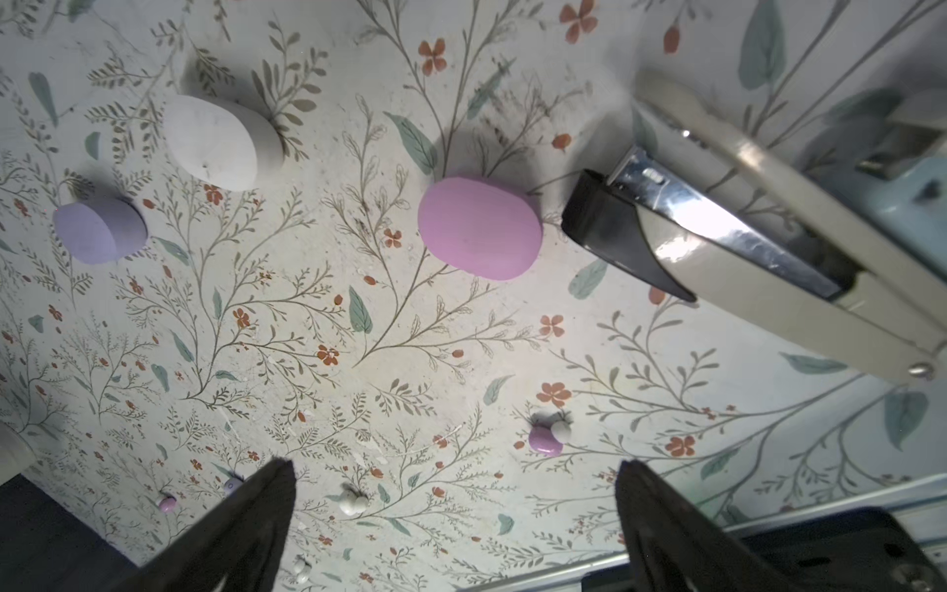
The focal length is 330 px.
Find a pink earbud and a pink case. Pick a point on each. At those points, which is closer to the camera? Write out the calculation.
Pink earbud: pixel (544, 441), depth ≈ 20.9 cm
Pink case: pixel (478, 229), depth ≈ 15.2 cm
Depths: 15.2 < 20.9
Answer: pink case
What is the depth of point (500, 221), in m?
0.148
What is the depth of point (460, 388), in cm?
22.7
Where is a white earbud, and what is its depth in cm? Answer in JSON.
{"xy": [352, 503], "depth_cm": 30.6}
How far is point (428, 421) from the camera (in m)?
0.249
